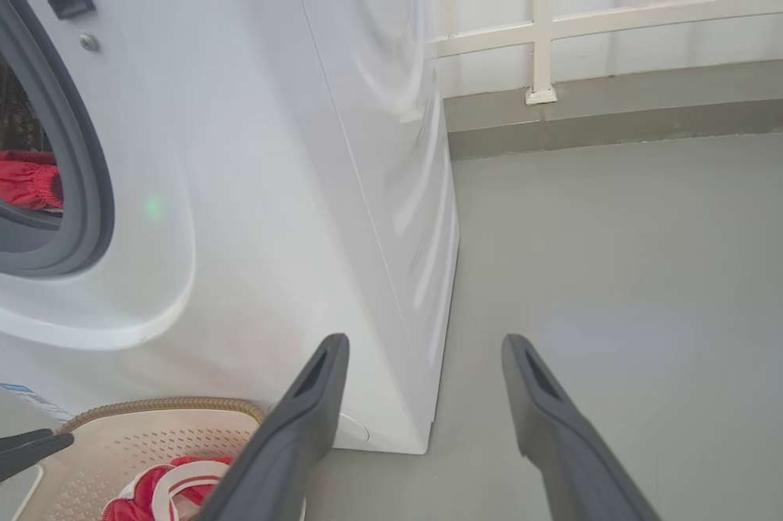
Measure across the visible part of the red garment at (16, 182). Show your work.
True span ≈ 4.8 cm
Edges: (16, 151), (16, 206)
Apparent span = 206 − 151 = 55 px
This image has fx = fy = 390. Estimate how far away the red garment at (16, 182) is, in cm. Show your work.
Distance from the camera = focal length × true span / apparent span = 390 × 4.8 / 55 = 34.0 cm
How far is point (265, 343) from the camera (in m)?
0.29
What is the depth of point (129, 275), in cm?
29.1
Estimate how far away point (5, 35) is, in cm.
17.2
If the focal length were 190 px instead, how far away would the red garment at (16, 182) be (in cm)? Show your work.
Distance from the camera = focal length × true span / apparent span = 190 × 4.8 / 55 = 16.6 cm
